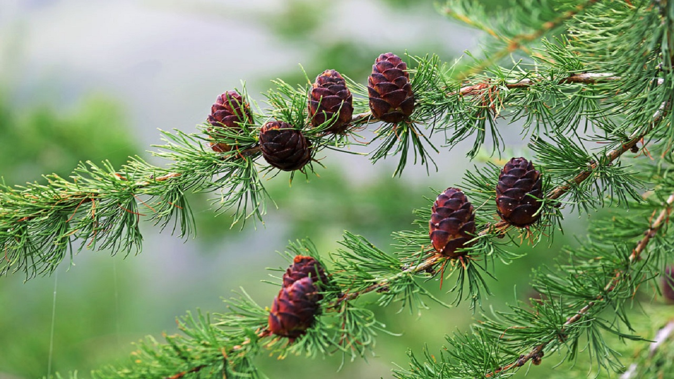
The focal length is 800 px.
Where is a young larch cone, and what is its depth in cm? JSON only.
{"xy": [452, 222], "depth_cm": 30.5}
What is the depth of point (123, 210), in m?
0.335
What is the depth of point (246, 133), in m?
0.321
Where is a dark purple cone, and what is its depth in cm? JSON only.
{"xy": [390, 89], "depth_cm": 31.8}
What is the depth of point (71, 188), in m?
0.334
